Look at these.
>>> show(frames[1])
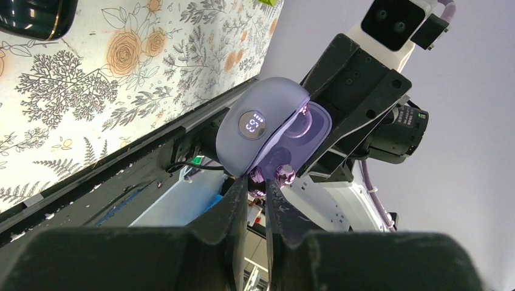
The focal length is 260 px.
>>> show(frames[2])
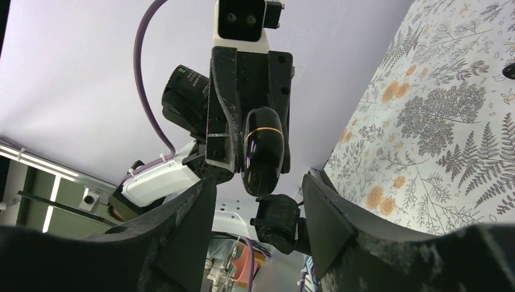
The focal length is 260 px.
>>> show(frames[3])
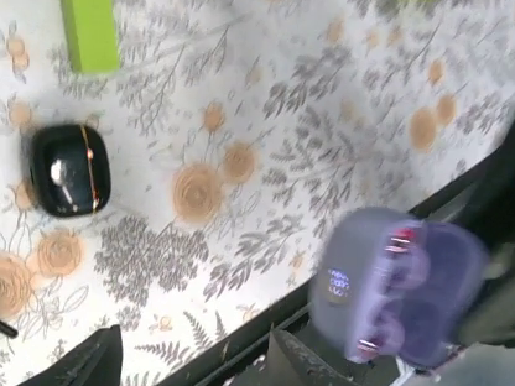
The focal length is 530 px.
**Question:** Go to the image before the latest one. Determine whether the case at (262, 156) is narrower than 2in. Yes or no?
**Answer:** Yes

